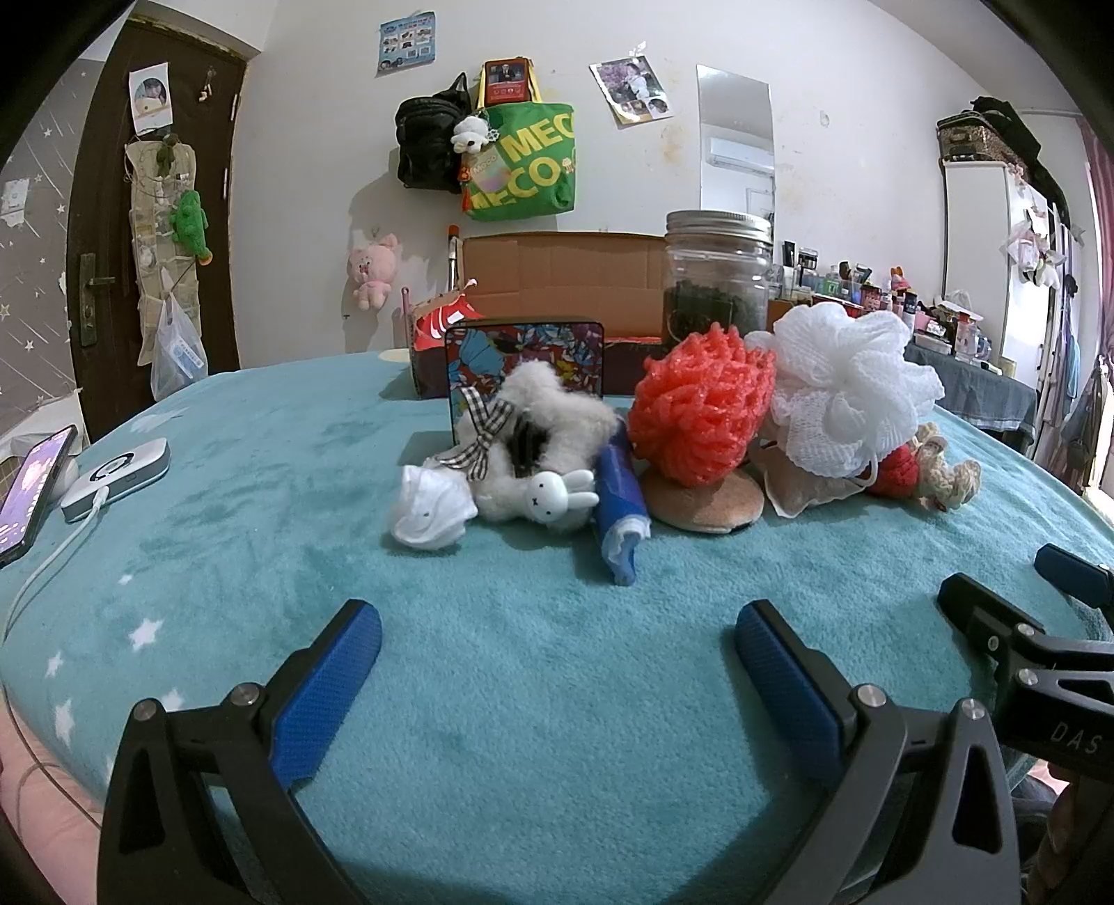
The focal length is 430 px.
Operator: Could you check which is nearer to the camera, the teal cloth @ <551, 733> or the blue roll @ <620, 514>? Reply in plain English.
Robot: The nearer one is the teal cloth.
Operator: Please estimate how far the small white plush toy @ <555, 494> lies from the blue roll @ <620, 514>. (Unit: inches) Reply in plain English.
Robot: About 0.9 inches.
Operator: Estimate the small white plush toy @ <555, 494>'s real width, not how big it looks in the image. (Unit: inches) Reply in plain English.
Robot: Approximately 0.5 inches.
